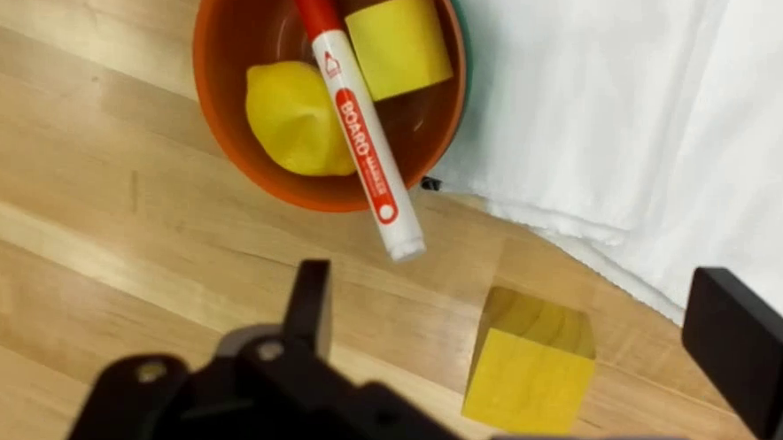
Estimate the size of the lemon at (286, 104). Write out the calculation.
Physical size ≈ 5.2 cm
Edge pixels: (271, 64), (313, 176)
Size in pixels = √((313 − 271)² + (176 − 64)²) = 120 px
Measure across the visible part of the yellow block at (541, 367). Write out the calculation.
Physical size ≈ 5.4 cm
Edge pixels: (474, 351), (590, 380)
Size in pixels = √((590 − 474)² + (380 − 351)²) = 120 px
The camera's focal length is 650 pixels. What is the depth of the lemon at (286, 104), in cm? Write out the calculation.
Distance from the camera = focal length × physical size / size in pixels = 650 × 5.2 / 120 = 28.2 cm
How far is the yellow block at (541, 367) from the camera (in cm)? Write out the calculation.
Distance from the camera = focal length × physical size / size in pixels = 650 × 5.4 / 120 = 29.3 cm
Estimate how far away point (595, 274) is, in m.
0.33
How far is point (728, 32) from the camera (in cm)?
28.6
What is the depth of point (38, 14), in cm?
35.9
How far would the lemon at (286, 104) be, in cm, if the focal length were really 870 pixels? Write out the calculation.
Distance from the camera = focal length × physical size / size in pixels = 870 × 5.2 / 120 = 37.7 cm
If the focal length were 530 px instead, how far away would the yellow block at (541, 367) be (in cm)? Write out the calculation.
Distance from the camera = focal length × physical size / size in pixels = 530 × 5.4 / 120 = 23.9 cm
